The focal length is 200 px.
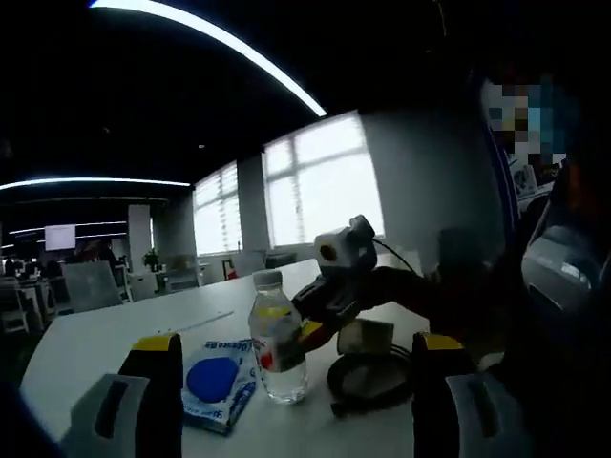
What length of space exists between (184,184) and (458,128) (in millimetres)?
5327

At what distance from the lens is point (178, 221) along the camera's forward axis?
14.906ft

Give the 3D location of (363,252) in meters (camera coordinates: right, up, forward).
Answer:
(0.080, -0.013, 0.260)

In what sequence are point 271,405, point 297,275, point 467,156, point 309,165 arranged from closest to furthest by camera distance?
point 271,405, point 297,275, point 467,156, point 309,165

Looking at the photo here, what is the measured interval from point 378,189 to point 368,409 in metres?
2.43

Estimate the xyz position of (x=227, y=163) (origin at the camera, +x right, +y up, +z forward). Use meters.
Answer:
(-1.514, 1.584, 3.645)

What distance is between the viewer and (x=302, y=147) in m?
2.86

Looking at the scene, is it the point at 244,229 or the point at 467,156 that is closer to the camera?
the point at 467,156

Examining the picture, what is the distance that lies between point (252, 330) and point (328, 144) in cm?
287.0

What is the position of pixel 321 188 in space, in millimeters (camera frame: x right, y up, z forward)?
(251, 750, 2734)

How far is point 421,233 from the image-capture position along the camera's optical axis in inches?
79.84

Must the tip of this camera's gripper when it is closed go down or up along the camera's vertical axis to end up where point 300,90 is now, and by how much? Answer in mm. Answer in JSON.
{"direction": "up", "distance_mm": 1690}

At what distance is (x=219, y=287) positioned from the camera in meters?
1.06

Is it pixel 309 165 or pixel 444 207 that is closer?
pixel 444 207

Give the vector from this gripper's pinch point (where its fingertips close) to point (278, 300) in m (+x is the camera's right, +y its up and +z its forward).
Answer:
(-0.024, -0.011, 0.083)

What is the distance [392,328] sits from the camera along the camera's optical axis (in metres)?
0.26

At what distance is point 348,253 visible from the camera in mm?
254

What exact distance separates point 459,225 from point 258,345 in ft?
7.89

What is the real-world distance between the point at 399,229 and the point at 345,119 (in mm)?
1699

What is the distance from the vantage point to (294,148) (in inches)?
115.06

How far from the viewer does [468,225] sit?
170.1 centimetres

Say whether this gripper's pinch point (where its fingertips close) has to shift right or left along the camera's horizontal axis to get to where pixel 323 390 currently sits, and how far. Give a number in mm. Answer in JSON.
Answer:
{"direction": "right", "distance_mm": 30}

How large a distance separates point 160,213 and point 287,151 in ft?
14.42

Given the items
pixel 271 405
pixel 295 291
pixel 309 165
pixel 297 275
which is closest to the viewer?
pixel 271 405

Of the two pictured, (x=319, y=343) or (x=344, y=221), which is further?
(x=344, y=221)

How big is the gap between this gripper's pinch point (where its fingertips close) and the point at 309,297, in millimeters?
168

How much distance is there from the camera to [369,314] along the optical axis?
0.48 metres
